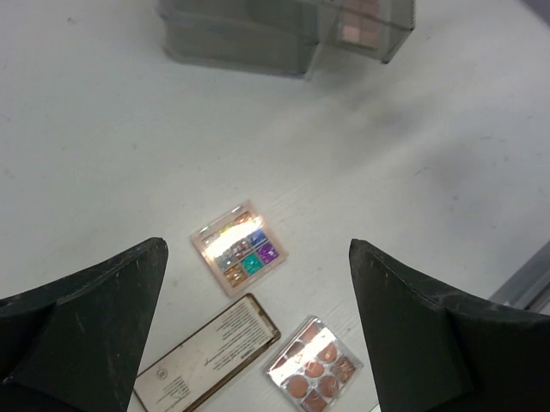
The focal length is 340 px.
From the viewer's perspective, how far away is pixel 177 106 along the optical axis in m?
0.38

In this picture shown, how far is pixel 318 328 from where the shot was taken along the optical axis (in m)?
0.33

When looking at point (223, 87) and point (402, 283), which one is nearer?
point (402, 283)

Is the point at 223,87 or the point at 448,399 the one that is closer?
the point at 448,399

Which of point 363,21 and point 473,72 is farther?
point 473,72

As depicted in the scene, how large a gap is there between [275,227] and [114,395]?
258mm

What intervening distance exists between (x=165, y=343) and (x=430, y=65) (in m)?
0.47

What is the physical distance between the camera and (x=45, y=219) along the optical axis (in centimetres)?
32.0

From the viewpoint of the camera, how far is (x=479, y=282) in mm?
369

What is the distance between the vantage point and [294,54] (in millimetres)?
375

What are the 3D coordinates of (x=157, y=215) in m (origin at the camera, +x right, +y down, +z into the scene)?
(-0.111, 0.007, 0.338)

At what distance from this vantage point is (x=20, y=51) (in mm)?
367

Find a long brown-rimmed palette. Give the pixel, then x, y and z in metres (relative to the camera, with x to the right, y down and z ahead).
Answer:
[206,356], at (-0.055, 0.130, 0.297)

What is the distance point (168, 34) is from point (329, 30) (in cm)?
16.9

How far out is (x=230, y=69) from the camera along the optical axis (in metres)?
0.40

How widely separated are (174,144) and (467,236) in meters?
0.35

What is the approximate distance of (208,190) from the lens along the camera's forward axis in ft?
1.16

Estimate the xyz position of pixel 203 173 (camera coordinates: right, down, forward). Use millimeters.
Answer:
(-69, -38, 358)
